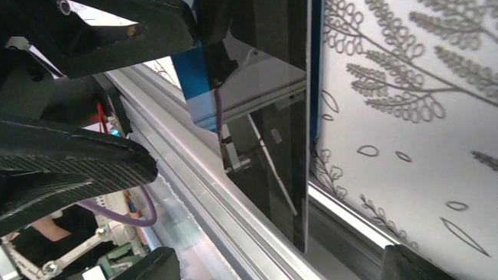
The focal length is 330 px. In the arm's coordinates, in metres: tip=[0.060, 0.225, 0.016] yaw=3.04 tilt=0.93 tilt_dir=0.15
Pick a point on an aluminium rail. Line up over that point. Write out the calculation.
Aluminium rail: at (204, 189)
Going straight down, the gripper lands at: (334, 229)
Error right in the picture ≈ -0.090 m
Error up in the picture ≈ -0.045 m, after correcting for the viewing angle (in raw pixels, the point is above the landing spot)
Picture right, in the arm's axes = (cos(yaw), sin(yaw)) = (cos(3.04), sin(3.04)) = (-0.995, 0.101)
Picture up, in the arm's axes = (-sin(yaw), cos(yaw)) = (-0.101, -0.995)
Move = error right × picture right + error up × picture up = -0.090 × (-0.995, 0.101) + (-0.045) × (-0.101, -0.995) = (0.094, 0.036) m
Target = tip + move = (0.060, 0.225) + (0.094, 0.036) = (0.154, 0.261) m
Distance to move = √(0.094² + 0.036²) = 0.101 m
Already lined up (within 0.02 m)? 0.101 ≥ 0.02, so no
